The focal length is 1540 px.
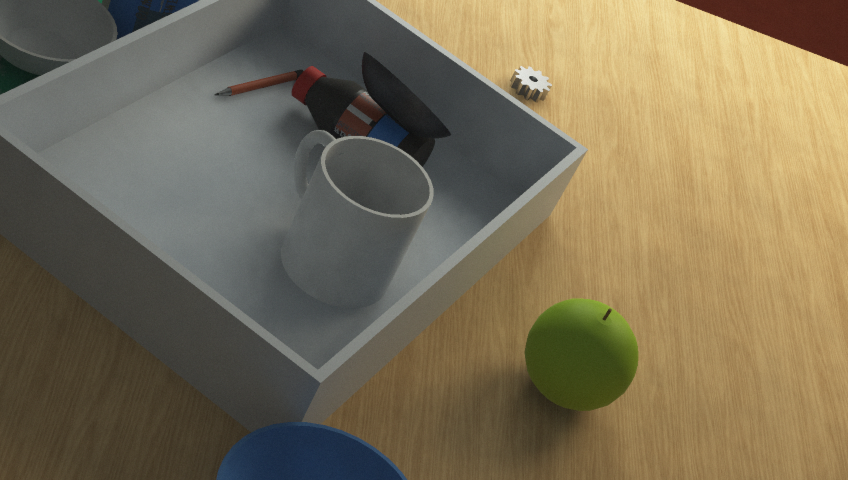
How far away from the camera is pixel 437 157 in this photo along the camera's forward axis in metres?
1.30

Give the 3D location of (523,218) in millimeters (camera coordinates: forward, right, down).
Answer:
(1201, 78, -17)

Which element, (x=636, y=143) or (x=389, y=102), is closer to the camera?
(x=389, y=102)

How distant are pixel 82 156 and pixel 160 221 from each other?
0.262 ft

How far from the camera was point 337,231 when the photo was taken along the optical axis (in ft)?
3.53

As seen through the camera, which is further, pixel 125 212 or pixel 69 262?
pixel 125 212

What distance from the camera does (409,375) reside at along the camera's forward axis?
1097mm

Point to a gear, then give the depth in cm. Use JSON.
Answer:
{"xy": [530, 84], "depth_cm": 142.1}

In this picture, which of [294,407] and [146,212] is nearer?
[294,407]

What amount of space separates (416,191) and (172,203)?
180 millimetres

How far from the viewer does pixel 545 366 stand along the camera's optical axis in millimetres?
1095

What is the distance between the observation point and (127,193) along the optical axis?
1.12 meters

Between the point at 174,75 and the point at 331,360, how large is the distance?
364mm

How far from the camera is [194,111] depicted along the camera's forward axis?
1.22 metres

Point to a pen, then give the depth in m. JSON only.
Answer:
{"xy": [261, 83], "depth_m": 1.269}

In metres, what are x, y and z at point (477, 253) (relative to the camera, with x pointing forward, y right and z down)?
(1.128, 0.039, 0.010)

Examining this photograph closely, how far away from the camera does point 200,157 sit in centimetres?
118.1

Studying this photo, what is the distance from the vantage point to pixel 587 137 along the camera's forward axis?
1415 millimetres

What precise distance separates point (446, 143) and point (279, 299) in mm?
280
